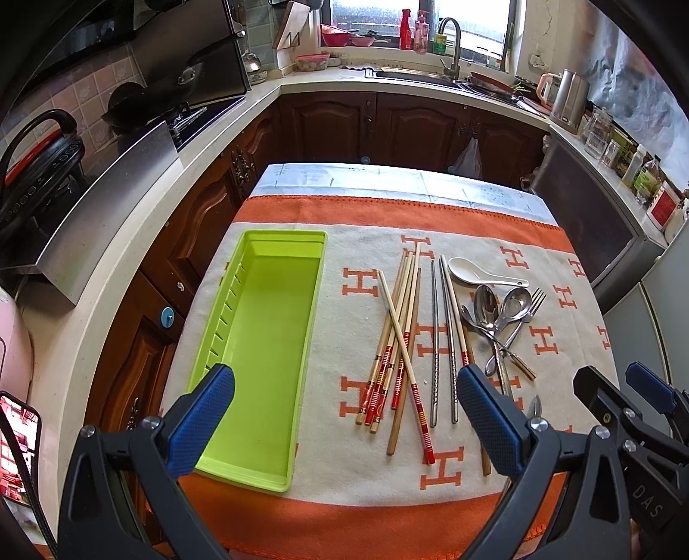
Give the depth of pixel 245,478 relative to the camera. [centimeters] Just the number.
18
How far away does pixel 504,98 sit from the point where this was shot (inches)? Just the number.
30
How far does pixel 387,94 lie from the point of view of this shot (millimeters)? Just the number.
735
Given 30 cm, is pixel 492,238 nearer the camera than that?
no
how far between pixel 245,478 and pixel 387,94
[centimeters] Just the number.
105
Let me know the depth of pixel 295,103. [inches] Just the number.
31
